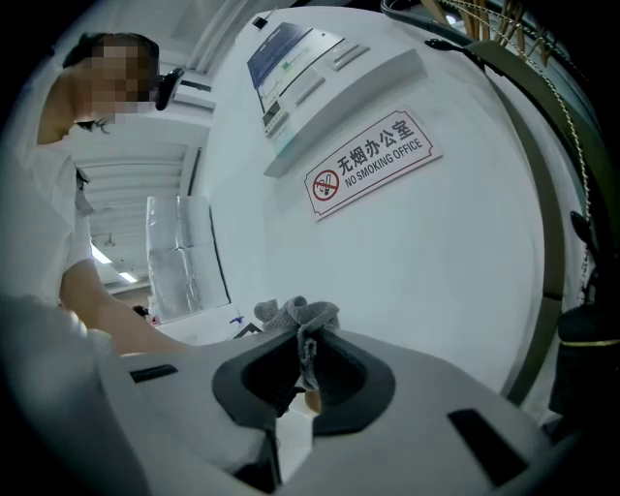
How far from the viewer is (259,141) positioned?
43.2 cm

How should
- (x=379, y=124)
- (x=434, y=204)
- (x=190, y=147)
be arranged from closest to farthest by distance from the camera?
(x=434, y=204) → (x=379, y=124) → (x=190, y=147)

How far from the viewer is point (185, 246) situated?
2.064 ft

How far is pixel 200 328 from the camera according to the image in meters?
0.51

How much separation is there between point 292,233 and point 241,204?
1.016ft

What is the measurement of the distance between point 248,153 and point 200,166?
1.11 m

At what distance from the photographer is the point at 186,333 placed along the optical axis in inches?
18.06

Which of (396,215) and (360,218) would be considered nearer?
(396,215)

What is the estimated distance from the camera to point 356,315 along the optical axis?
0.27 metres

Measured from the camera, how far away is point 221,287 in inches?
27.66

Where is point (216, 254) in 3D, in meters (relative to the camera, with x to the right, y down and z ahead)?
(-0.528, 0.029, 0.739)

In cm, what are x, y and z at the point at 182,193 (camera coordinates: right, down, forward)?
(-175.7, -77.1, 155.3)

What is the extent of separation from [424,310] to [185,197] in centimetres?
113.5

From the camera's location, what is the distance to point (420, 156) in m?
0.17

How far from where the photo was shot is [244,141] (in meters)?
0.50

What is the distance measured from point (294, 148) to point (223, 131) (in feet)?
2.64

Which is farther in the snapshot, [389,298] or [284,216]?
[284,216]

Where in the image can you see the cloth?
(296, 315)
